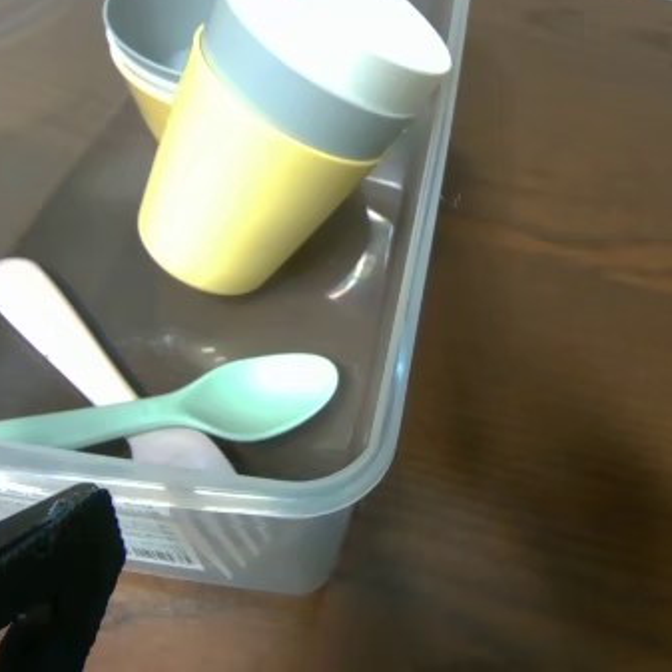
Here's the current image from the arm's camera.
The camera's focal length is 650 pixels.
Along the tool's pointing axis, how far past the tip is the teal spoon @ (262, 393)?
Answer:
0.133 m.
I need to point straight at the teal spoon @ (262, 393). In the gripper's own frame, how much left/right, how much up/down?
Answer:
0.059 m left, then 0.057 m down.
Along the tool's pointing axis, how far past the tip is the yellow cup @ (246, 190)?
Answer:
0.145 m.
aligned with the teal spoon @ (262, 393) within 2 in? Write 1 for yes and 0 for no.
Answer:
0
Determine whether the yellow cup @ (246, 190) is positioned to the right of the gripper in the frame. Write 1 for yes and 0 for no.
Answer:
0
